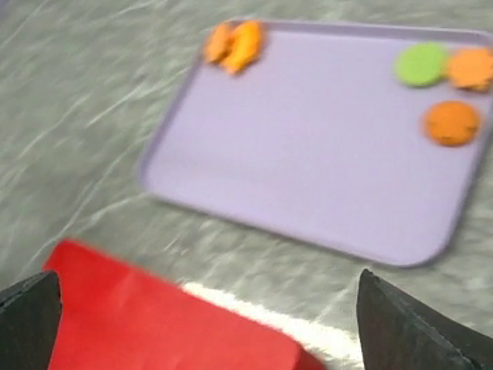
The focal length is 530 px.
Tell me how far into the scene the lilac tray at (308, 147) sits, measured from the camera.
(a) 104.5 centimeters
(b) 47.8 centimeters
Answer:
(b)
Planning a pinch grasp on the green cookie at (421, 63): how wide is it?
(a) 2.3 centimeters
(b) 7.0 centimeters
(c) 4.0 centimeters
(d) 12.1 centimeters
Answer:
(c)
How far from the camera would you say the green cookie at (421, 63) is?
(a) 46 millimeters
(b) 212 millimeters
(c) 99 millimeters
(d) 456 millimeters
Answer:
(d)
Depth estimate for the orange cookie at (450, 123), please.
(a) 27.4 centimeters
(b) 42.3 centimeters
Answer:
(b)
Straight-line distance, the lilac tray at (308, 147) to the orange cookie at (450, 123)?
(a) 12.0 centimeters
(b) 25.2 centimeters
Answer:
(a)
